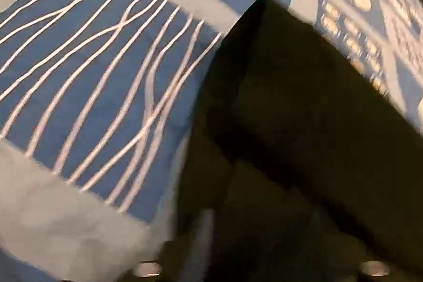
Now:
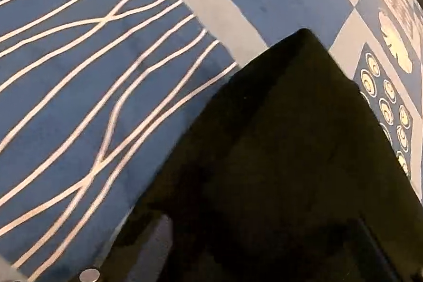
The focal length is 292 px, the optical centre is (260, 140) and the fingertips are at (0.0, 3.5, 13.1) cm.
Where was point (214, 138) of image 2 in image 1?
[221, 85]
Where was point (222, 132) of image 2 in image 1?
[227, 82]
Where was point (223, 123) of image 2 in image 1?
[225, 77]
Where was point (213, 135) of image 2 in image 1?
[220, 84]
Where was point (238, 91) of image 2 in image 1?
[229, 51]
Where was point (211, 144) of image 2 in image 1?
[220, 89]
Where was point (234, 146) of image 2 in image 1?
[236, 86]
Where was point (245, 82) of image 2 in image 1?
[232, 44]
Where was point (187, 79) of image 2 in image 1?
[191, 52]
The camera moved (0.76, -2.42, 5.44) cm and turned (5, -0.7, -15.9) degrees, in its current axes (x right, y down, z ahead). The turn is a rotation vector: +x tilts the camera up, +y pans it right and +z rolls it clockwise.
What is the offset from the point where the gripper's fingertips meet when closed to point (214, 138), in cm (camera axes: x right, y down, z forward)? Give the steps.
Match in image 1: (221, 85)
Lens distortion: small
Without the rotation = (221, 85) rotated by (-5, 0.7, 15.9) degrees = (238, 103)
Shift in y = 103 - 138 = -35 px
Pixels from centre = 103 - 140 = -37 px
Depth = (focal length * move down - pixels from centre * move ahead) / shift = (292 * (-2.42) - (-37) * 5.44) / (-35) = (-706.64 - (-201.28)) / (-35) = -505.36 / (-35) = 14.4 cm
Right of the camera = (x - centre x) * depth / focal length = (214 - 260) * 14.4 / 292 = -2.3 cm
Down from the camera = (y - centre y) * depth / focal length = (138 - 140) * 14.4 / 292 = -0.1 cm
Offset = (right, down, depth) - fingertips = (-2.3, -0.1, 14.4) - (0.0, 3.5, 13.1) = (-2.3, -3.6, 1.3) cm
Between the fingers? no
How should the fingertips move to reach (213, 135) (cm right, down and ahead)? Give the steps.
Match in image 1: (220, 84)
Lens distortion: too large to triangulate
Depth: about 14.1 cm
Right of the camera = (x - centre x) * depth / focal length = (213 - 260) * 14.1 / 292 = -2.3 cm
Down from the camera = (y - centre y) * depth / focal length = (135 - 140) * 14.1 / 292 = -0.2 cm
Offset = (right, down, depth) - fingertips = (-2.3, -0.2, 14.1) - (0.0, 3.5, 13.1) = (-2.3, -3.7, 1.0) cm
Between the fingers? no
